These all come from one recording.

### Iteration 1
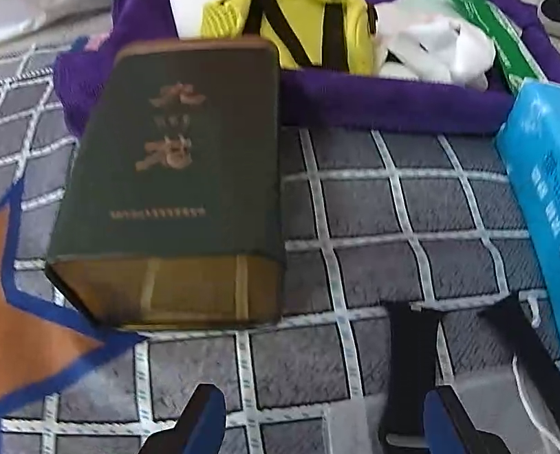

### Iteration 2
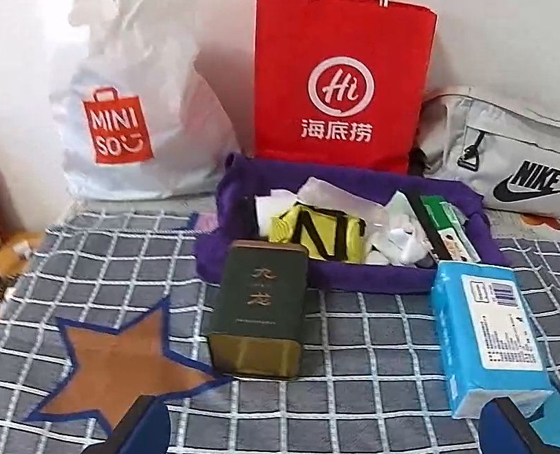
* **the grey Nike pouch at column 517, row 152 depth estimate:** 550 mm
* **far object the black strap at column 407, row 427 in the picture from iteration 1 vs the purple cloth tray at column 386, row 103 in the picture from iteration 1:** The purple cloth tray
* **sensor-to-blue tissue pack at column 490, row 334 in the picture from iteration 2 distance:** 337 mm
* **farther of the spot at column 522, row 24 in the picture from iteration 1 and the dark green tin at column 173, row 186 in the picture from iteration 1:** The spot at column 522, row 24 in the picture from iteration 1
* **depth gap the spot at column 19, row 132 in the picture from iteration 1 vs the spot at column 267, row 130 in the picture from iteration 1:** 80 mm
